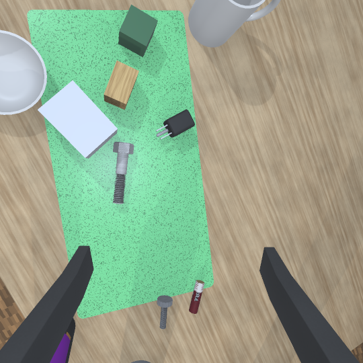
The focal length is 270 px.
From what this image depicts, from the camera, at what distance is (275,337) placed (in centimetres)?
48.6

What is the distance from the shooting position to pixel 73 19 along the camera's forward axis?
0.364 m

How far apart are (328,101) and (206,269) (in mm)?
365

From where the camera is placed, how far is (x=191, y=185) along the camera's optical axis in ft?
1.392

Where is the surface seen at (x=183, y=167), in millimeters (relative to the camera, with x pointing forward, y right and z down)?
(419, 3, -23)

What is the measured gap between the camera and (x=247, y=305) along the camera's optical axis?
0.466 m

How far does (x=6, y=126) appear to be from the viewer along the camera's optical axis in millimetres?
352

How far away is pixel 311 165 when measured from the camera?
0.481 meters

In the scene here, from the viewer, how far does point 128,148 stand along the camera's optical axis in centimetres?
37.1

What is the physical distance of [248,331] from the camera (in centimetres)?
47.1

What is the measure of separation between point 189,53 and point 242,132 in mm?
150

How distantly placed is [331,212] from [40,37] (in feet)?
1.802

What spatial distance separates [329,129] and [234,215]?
23.6cm

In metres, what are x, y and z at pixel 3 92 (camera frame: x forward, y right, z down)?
(0.345, -0.232, -0.116)

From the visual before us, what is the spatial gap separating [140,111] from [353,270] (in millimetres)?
498

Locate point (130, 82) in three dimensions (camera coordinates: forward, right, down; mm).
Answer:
(351, -68, -131)

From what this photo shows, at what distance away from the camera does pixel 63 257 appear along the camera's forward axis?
1.255ft

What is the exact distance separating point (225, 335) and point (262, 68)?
454 millimetres
